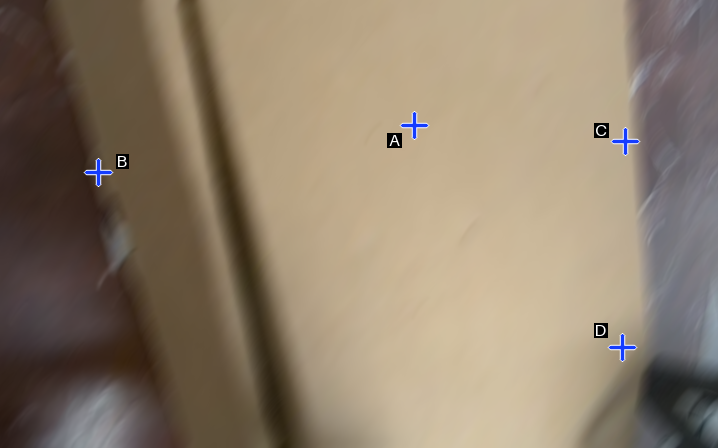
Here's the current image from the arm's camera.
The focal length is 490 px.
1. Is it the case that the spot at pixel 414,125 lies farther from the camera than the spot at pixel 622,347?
no
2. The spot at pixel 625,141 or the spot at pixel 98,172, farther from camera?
the spot at pixel 625,141
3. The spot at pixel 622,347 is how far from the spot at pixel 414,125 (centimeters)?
12.5 centimetres
